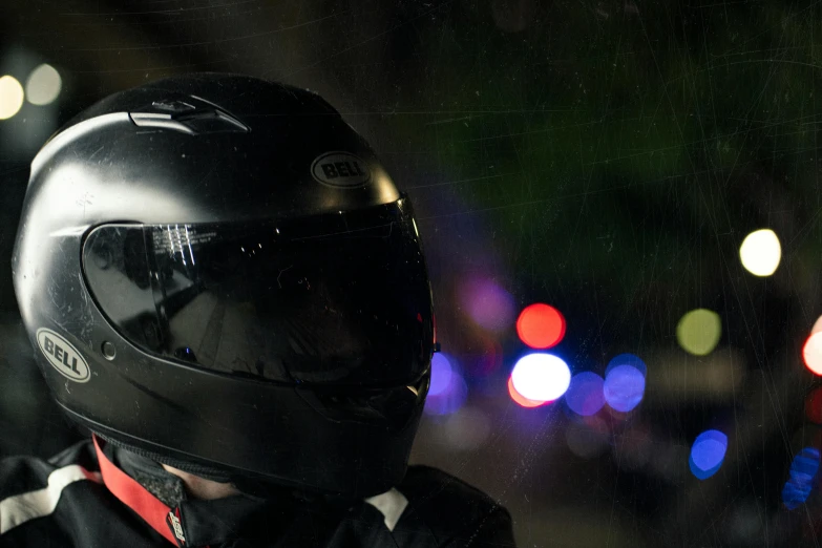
The estimated depth of the helmet visor @ column 272, row 295 from the camera is 29.0 inches.
The distance between the lens and the black motorcycle helmet @ column 229, row 285 is 28.9 inches.
In this image, the depth of pixel column 174, row 113 is roughly 29.8 inches.
Seen from the camera, pixel column 309, row 192 lies at a depth of 29.4 inches.
The distance of the black motorcycle helmet @ column 229, row 285 from the helmet visor @ column 272, row 295 is about 1.1 inches.
From the viewpoint of this photo, pixel column 300, row 290 is 29.2 inches away.
Relative to the camera, pixel column 634, row 71 sits at a depth of 29.1 inches.
As the crow flies, pixel column 309, row 192 to pixel column 300, row 290 is 2.5 inches.
